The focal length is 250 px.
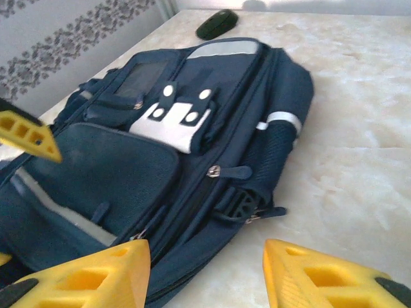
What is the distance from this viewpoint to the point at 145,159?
268 mm

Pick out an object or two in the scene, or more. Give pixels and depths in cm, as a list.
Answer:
- mouse (217, 23): 53.2 cm

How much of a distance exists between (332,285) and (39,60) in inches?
27.97

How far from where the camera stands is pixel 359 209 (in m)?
0.230

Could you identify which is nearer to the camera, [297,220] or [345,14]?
[297,220]

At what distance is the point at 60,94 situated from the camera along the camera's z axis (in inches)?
25.19

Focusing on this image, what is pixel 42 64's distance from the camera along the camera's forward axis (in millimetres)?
592

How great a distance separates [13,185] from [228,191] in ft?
0.885

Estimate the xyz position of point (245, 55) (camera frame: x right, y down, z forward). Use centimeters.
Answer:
(5.0, -12.6, 32.3)

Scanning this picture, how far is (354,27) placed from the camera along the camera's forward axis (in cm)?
40.9

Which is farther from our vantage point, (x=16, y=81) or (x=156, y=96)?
(x=16, y=81)

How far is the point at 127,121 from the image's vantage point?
341mm

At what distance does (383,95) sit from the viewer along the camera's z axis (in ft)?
1.002

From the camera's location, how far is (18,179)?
0.309 meters

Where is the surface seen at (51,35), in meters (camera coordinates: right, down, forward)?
(-0.355, -0.275, 0.583)

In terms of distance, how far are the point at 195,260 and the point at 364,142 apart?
0.713 feet

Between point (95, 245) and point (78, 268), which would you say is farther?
point (95, 245)

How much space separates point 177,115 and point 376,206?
0.224 m
